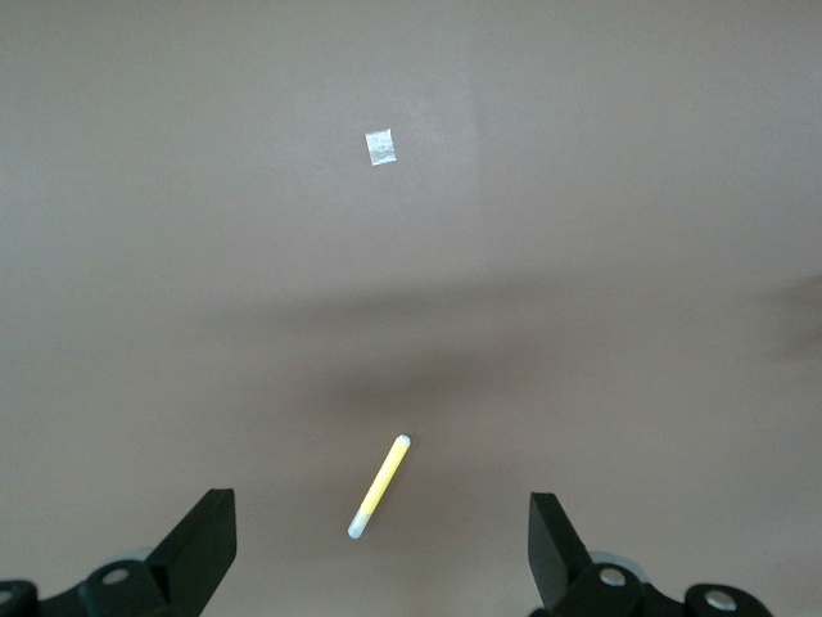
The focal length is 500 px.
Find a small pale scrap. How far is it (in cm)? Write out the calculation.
Location: (380, 144)
Endpoints: (377, 132), (384, 162)
Apparent size = √((384 - 377)² + (162 - 132)²) = 31 px
Real size ≈ 2.8 cm
Depth = focal length × real size / apparent size = 500 × 2.8 / 31 = 45.2 cm
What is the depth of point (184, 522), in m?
0.128
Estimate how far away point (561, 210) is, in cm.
48.7
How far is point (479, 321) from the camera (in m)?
0.511
